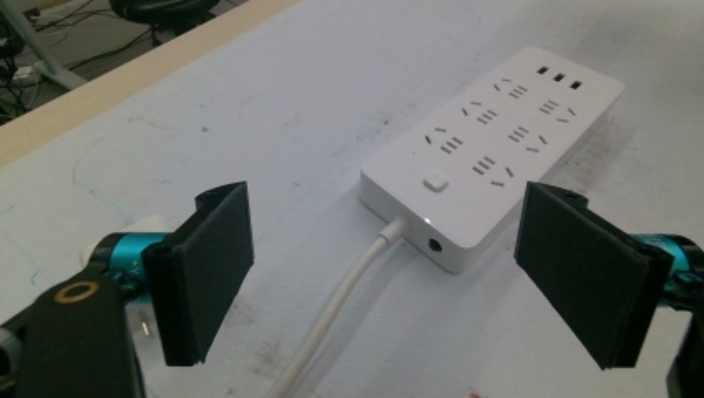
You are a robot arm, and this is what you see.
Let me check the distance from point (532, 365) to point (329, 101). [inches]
Roughly 9.6 inches.
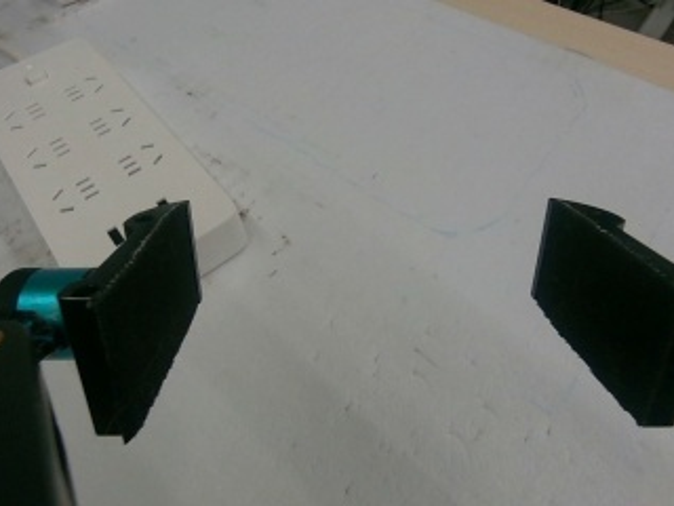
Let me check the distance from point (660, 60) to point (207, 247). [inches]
Roughly 14.0 inches.
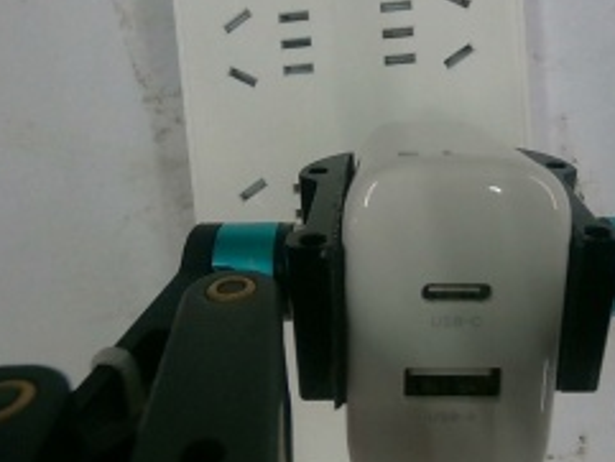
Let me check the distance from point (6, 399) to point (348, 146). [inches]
Roughly 3.7 inches.
